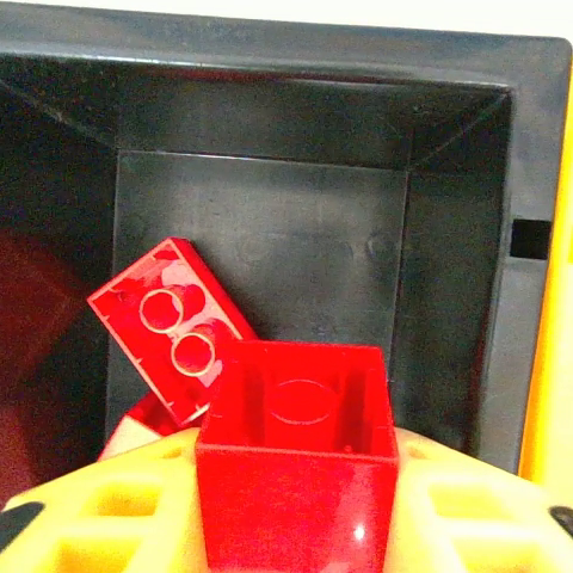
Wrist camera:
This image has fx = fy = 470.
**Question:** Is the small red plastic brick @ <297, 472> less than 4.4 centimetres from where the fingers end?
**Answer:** yes

